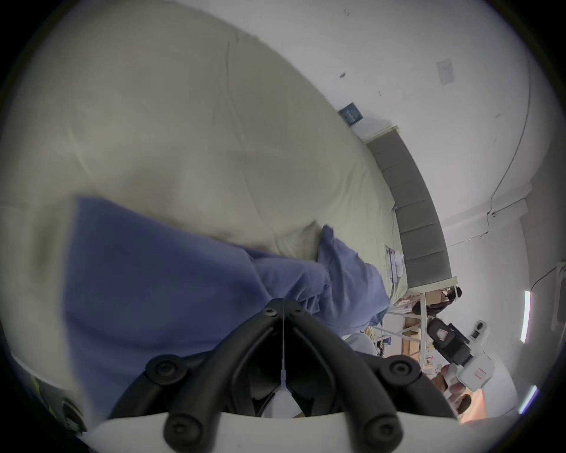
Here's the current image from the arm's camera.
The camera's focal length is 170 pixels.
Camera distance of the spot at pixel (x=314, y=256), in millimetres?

approx. 285 millimetres

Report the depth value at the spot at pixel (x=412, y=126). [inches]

approx. 39.6 inches

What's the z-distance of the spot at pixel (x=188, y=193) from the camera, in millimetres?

approx. 156 millimetres

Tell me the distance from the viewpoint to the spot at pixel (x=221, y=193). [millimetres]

approx. 187 millimetres

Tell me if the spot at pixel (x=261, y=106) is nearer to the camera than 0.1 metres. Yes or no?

no

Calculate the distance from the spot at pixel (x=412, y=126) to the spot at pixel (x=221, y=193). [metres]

approx. 1.683 metres

